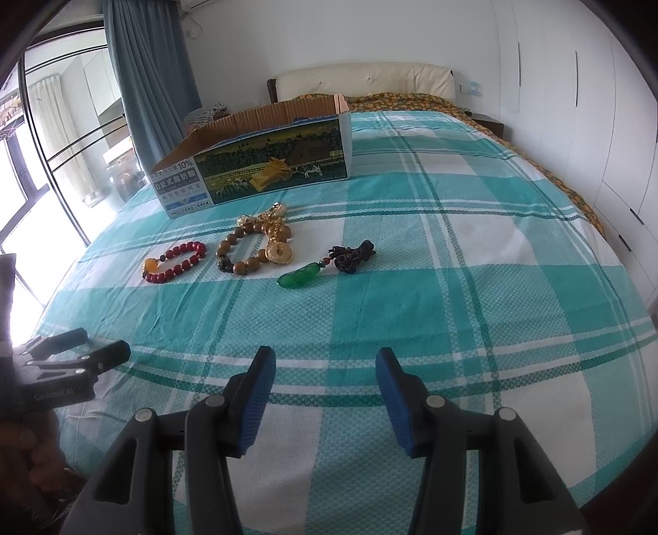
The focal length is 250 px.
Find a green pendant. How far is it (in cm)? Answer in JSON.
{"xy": [300, 277], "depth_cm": 18.6}
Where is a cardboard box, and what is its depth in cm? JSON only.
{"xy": [291, 143], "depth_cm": 25.9}
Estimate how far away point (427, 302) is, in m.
0.157
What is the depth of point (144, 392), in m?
0.139
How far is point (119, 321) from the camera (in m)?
0.194
